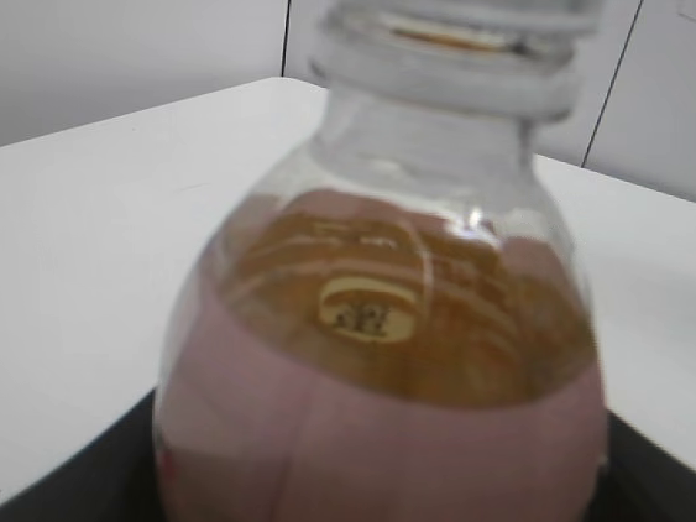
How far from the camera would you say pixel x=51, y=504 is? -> 2.8 inches
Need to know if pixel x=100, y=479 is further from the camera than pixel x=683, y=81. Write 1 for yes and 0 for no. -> 0
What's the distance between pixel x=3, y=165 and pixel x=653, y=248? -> 20.1 inches
